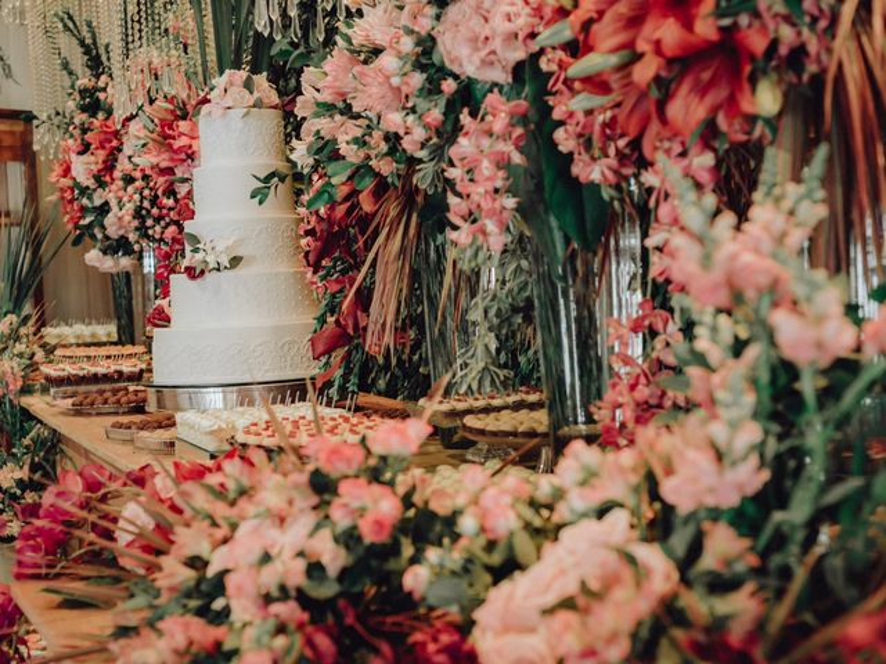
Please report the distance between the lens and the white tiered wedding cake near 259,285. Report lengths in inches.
148.4
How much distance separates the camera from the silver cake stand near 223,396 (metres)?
3.669
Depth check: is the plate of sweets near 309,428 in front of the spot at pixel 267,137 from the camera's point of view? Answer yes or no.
yes
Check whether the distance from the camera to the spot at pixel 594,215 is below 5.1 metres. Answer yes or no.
yes
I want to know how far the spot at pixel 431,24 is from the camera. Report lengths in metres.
2.368
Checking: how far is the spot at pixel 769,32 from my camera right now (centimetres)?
185.8
